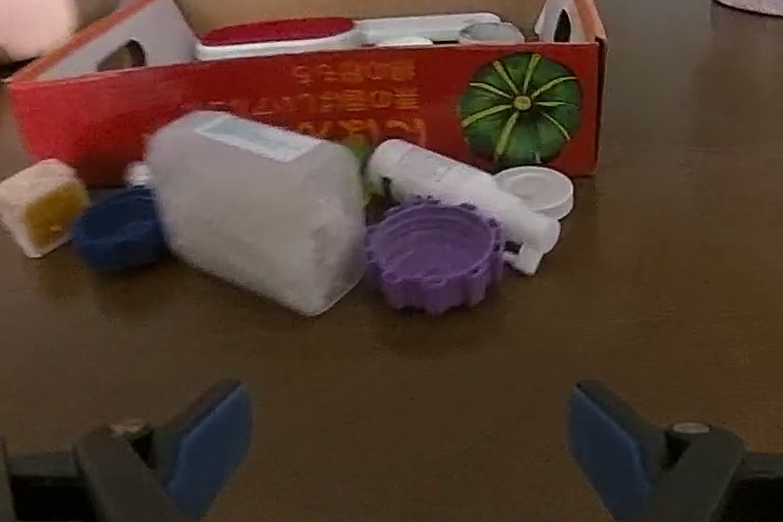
From what you can see, is the purple lid located at (435,256) narrow enough to fit between fingers opened to 30 millimeters? Write 1 for yes and 0 for no.
0
With the cream plug adapter as the goal, is the required motion of the red cardboard box located at (318,98) to the left or to the right in the image?
left
Which way, left or right, should the cream plug adapter be dragged across the image to reach the purple lid located at (435,256)?
right
In comparison with the blue lid located at (120,230), is the purple lid located at (435,256) positioned left or right in the photo?
right
In terms of the image's left and right, which way does the blue lid located at (120,230) go to reach the white bottle?
right
On the screen, which way vertically is the white bottle from the red cardboard box located at (318,98)? Up or down?
down
